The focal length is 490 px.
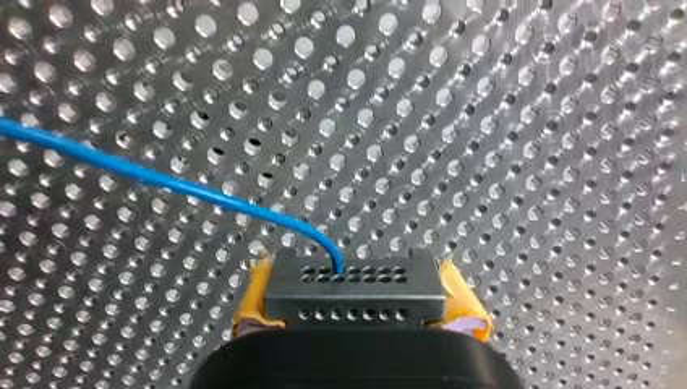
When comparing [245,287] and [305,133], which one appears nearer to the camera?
[305,133]

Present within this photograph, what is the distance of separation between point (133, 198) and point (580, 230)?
0.254m

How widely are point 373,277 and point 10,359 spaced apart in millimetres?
319

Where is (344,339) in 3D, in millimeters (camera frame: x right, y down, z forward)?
(0, 23, 84)

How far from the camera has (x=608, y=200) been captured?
27.7 cm

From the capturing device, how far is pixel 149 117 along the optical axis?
0.794 ft

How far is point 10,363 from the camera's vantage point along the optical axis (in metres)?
0.324

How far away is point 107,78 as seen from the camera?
0.762 feet

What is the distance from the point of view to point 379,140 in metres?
0.253

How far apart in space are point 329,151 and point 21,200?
0.168 meters

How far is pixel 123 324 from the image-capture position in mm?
310

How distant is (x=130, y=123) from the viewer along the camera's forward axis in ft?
0.797

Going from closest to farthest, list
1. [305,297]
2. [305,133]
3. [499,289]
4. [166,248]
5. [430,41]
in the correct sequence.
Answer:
[305,297]
[430,41]
[305,133]
[166,248]
[499,289]

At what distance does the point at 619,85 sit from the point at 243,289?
23.4 centimetres

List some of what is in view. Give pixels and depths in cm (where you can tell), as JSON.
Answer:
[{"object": "perforated table", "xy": [519, 146], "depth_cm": 25.8}, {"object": "blue cable", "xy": [169, 185]}]

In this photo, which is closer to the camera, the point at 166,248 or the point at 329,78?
the point at 329,78

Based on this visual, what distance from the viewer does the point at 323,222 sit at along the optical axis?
0.277 metres

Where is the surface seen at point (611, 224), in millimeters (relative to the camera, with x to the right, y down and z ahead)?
(154, 9, 284)
